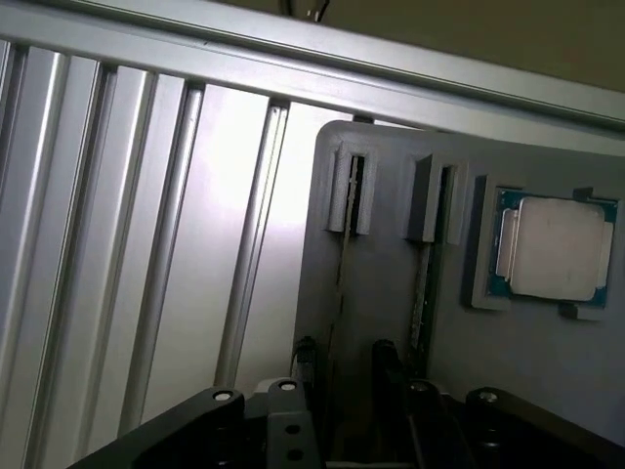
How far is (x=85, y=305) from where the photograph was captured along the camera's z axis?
0.18 m

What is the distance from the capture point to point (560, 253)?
0.16 metres

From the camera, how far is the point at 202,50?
17.4cm

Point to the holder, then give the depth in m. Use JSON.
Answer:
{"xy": [382, 265], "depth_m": 0.167}

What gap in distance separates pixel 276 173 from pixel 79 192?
0.09 meters

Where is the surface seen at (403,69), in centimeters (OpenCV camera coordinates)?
(4.3, -7.8, 17.7)

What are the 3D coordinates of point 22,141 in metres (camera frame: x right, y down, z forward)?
(-0.132, -0.045, 0.174)

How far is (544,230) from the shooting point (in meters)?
0.16

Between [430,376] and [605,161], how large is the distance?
12.5cm

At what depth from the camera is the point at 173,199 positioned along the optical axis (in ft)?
0.58

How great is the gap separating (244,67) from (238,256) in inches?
3.41

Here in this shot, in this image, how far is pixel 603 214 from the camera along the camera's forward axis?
0.16 meters

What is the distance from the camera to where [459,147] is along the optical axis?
167mm

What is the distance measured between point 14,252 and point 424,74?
8.10 inches

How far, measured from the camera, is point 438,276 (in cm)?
15.5

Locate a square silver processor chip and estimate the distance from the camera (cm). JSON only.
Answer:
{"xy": [552, 246], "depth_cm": 15.8}
